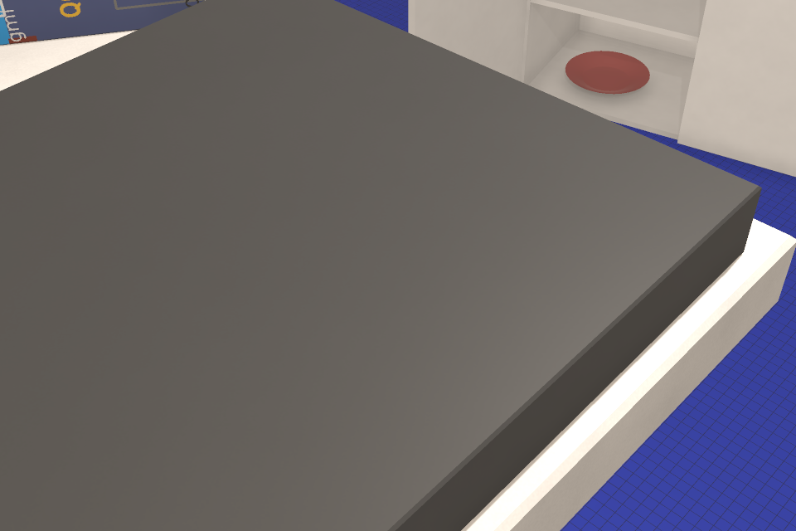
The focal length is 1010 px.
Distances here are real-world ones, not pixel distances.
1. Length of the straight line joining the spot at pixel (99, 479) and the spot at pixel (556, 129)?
173mm.
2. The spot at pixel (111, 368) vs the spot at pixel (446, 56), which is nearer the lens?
The spot at pixel (111, 368).
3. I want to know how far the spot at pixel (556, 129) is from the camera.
313mm.
